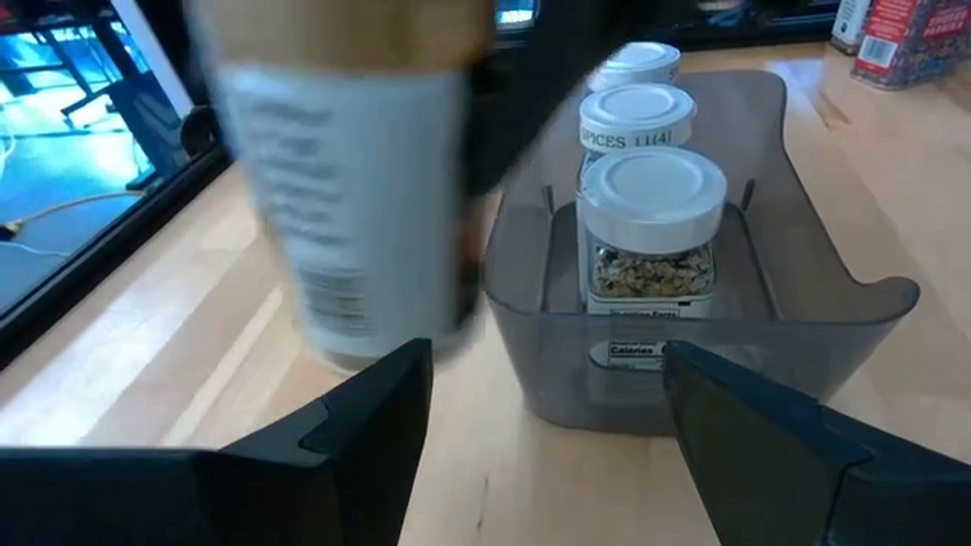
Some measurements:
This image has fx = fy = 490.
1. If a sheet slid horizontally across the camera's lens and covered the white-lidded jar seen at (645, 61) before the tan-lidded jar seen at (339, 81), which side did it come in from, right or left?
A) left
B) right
B
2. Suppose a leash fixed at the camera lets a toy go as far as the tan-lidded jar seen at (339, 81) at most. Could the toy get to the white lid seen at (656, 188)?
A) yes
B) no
B
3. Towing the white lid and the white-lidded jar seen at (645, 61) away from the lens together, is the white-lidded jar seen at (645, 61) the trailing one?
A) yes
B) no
B
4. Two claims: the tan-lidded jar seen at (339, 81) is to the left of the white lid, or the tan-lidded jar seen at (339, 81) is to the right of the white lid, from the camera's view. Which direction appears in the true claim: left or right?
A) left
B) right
A
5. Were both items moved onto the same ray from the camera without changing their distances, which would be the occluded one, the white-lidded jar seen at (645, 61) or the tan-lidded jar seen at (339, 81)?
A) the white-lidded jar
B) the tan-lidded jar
A
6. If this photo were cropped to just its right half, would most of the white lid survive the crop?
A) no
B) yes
B
